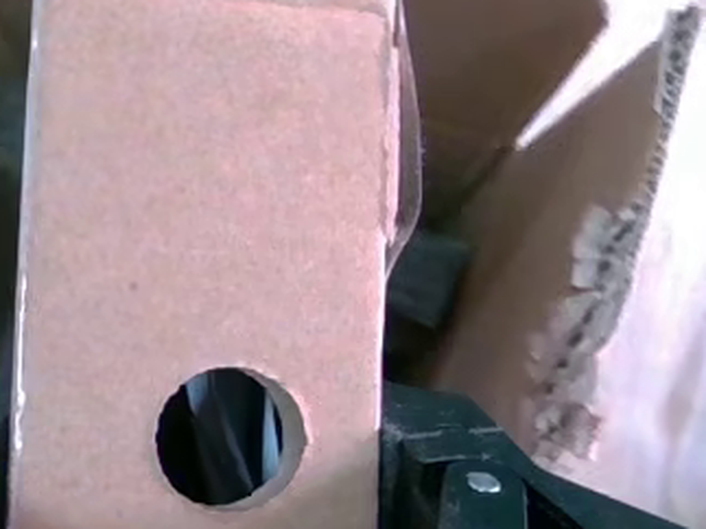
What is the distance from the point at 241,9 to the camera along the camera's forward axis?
13.2cm

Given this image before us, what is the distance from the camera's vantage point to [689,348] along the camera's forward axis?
0.57 m

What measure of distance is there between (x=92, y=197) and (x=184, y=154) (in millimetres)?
14

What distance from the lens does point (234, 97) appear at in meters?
0.13

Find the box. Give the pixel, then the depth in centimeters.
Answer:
(195,342), 12.5 centimeters

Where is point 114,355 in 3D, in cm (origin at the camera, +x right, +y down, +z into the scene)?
(-3.1, 1.2, 12.2)

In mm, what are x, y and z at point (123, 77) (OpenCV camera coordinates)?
(-31, -25, 127)

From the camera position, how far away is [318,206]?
0.13 metres

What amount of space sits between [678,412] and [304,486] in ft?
1.56

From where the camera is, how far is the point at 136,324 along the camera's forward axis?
12.3 cm

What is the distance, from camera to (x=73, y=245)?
4.80 inches

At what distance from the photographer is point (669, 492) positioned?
561 millimetres

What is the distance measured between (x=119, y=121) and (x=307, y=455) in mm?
51

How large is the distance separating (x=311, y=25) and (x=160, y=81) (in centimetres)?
2.2

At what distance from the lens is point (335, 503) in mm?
128
